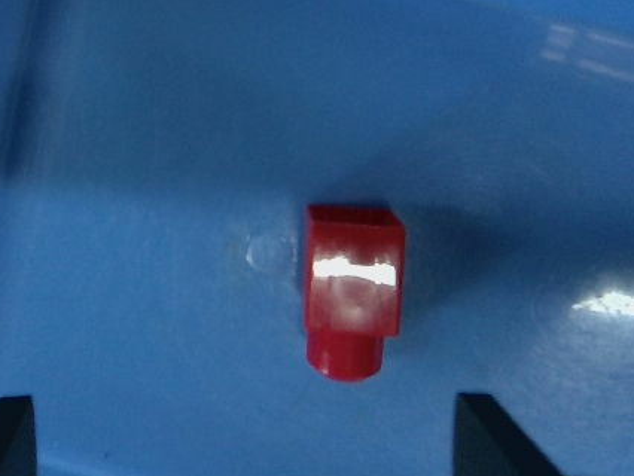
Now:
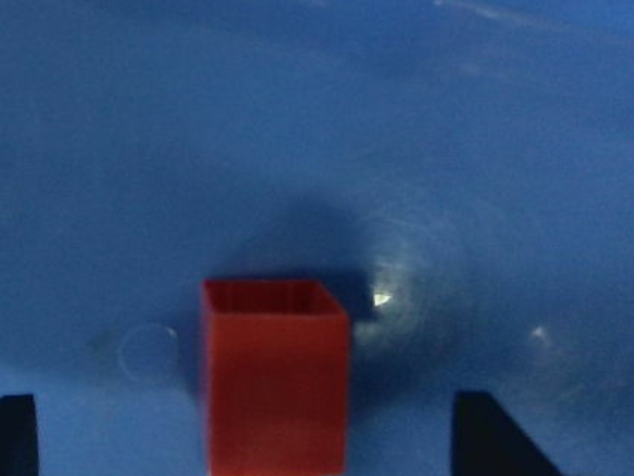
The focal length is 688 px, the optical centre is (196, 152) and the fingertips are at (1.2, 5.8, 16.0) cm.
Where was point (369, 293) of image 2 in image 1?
[436, 217]
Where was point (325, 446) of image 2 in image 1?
[386, 315]
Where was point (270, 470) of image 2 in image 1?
[347, 328]
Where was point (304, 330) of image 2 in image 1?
[375, 236]
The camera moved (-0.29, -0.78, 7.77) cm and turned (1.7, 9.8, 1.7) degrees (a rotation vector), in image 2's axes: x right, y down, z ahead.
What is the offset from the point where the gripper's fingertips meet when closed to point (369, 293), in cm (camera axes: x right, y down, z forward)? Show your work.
Same point in image 1: (436, 217)
Lens distortion: small
Without the rotation = (436, 217) rotated by (-1.7, -9.8, -1.7) degrees = (313, 229)
Shift in y = 229 − 293 = -64 px
Pixels from centre = 229 − 152 = 77 px
Depth = (focal length × move down − pixels from centre × move ahead) ÷ shift = (688 × (-0.78) − 77 × 7.77) ÷ (-64) = (-536.64 − 598.29) ÷ (-64) = -1134.93 ÷ (-64) = 17.7 cm
Right of the camera = (x − centre x) × depth ÷ focal length = (369 − 196) × 17.7 ÷ 688 = 4.5 cm
Down from the camera = (y − centre y) × depth ÷ focal length = (293 − 152) × 17.7 ÷ 688 = 3.6 cm
From the fingertips = (right, down, depth) − fingertips = (4.5, 3.6, 17.7) − (1.2, 5.8, 16.0) = (3.3, -2.2, 1.7) cm
Between the fingers? no
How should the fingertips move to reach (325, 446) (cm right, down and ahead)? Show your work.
Same point in image 1: (386, 315)
Lens distortion: small
Without the rotation = (386, 315) rotated by (-1.7, -9.8, -1.7) degrees = (270, 327)
Shift in y = 327 − 446 = -119 px
Pixels from centre = 327 − 152 = 175 px
Depth = (focal length × move down − pixels from centre × move ahead) ÷ shift = (688 × (-0.78) − 175 × 7.77) ÷ (-119) = (-536.64 − 1359.75) ÷ (-119) = -1896.39 ÷ (-119) = 15.9 cm
Right of the camera = (x − centre x) × depth ÷ focal length = (325 − 196) × 15.9 ÷ 688 = 3.0 cm
Down from the camera = (y − centre y) × depth ÷ focal length = (446 − 152) × 15.9 ÷ 688 = 6.8 cm
From the fingertips = (right, down, depth) − fingertips = (3.0, 6.8, 15.9) − (1.2, 5.8, 16.0) = (1.8, 1.0, -0.1) cm
Between the fingers? maybe
